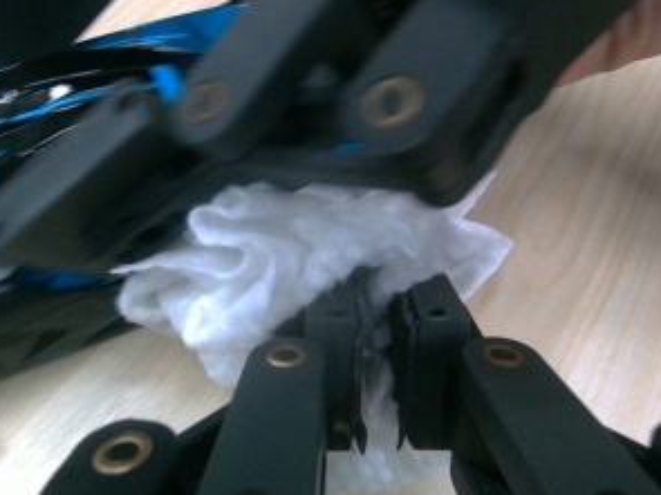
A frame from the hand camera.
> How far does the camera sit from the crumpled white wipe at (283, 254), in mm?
74
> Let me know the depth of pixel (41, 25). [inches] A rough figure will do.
4
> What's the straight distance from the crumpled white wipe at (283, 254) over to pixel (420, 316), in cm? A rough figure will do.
2
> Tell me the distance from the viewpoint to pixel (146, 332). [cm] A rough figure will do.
11
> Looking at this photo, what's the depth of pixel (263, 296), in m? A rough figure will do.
0.07
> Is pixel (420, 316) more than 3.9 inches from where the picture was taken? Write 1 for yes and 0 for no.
0
